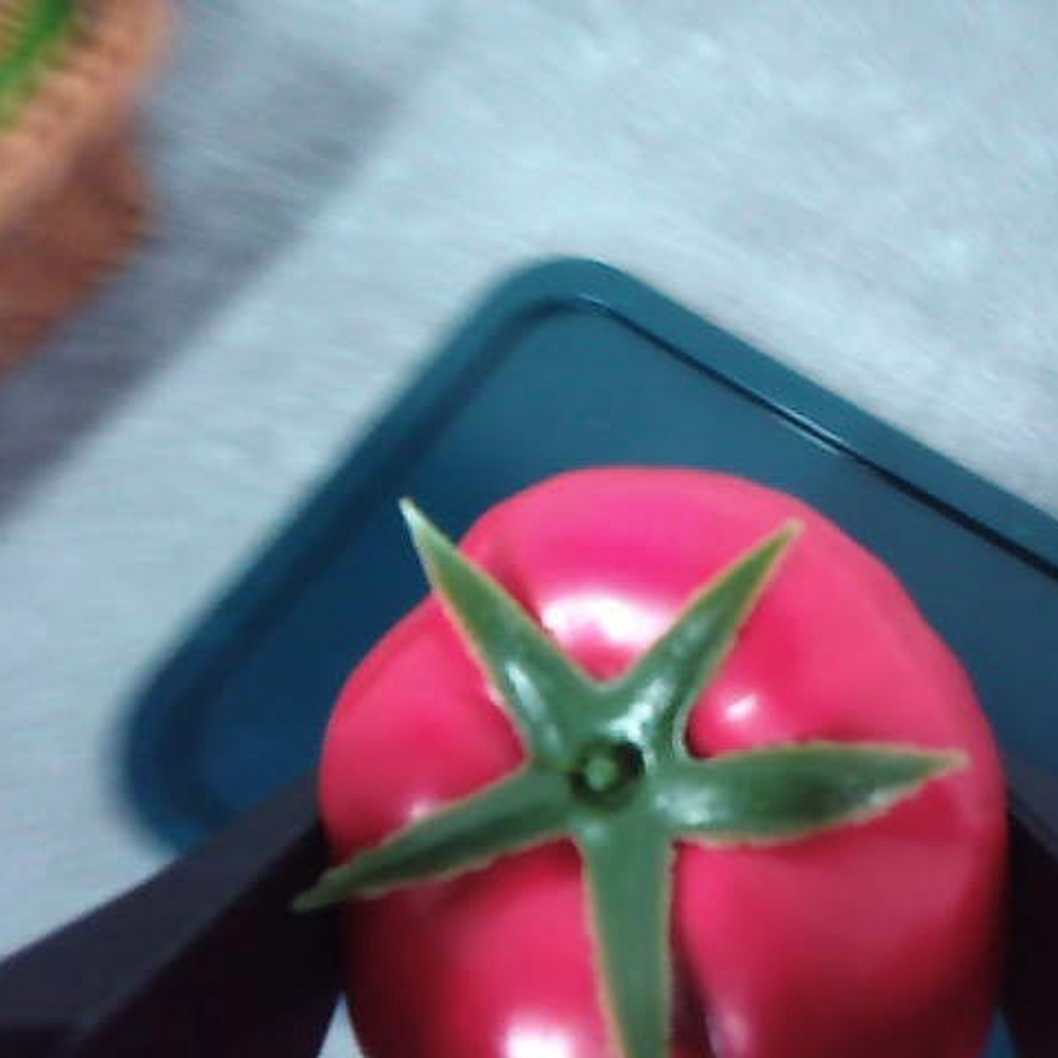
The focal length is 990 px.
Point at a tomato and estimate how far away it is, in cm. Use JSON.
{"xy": [662, 781], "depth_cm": 9.1}
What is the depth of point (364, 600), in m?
0.223
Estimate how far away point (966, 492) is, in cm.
22.1
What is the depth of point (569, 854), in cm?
9.1
